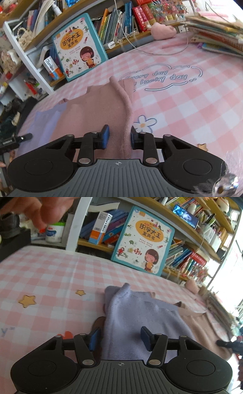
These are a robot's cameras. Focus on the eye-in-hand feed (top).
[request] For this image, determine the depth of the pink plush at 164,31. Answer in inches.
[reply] 14.6
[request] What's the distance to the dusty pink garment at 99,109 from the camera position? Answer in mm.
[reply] 188
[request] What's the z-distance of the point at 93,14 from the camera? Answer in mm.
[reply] 489
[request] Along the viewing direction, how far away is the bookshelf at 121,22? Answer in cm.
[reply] 46.8
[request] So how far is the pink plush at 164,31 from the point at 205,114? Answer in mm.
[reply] 394
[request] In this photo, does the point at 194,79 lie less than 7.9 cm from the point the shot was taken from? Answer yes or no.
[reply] no
